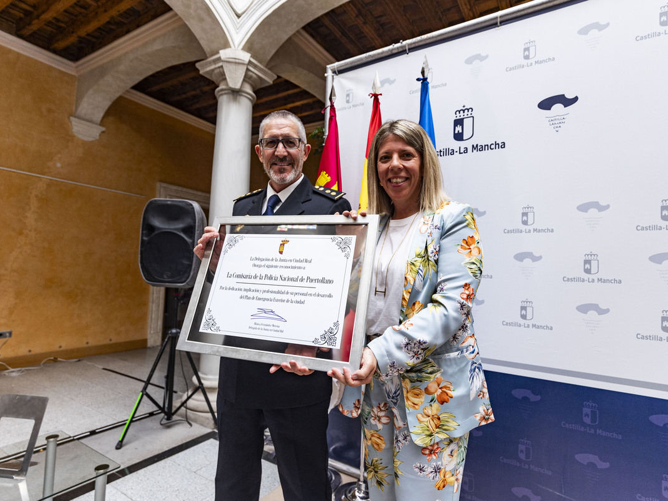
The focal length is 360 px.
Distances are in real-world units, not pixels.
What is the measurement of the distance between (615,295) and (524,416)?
674 mm

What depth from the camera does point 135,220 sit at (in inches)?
216

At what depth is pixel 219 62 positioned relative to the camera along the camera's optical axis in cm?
313

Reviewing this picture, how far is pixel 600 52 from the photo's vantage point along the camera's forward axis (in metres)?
1.58

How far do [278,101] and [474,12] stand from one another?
307 cm

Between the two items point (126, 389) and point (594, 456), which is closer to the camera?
point (594, 456)

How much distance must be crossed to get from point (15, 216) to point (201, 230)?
3.85 meters

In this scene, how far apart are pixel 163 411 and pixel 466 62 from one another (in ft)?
10.6

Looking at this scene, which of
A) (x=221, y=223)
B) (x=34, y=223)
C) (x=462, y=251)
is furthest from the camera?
(x=34, y=223)

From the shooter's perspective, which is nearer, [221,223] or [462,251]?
[462,251]

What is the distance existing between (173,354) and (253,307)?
1.86 m

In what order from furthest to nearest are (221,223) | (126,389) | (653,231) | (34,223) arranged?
(34,223) → (126,389) → (653,231) → (221,223)

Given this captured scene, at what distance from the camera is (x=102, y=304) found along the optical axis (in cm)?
514

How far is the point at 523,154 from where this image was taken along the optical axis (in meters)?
1.71

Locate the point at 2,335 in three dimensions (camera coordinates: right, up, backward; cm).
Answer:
(-391, -101, -422)

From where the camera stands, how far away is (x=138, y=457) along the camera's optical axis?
7.77ft

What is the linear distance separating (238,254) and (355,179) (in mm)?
1216

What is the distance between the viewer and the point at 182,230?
2.03 meters

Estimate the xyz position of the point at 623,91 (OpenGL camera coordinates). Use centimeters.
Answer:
(124, 68, -153)

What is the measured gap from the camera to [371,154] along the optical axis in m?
1.17

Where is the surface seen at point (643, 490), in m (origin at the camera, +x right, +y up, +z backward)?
(1.24, -0.96, -1.43)

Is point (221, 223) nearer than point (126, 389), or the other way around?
point (221, 223)

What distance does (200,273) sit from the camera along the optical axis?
1.16 meters
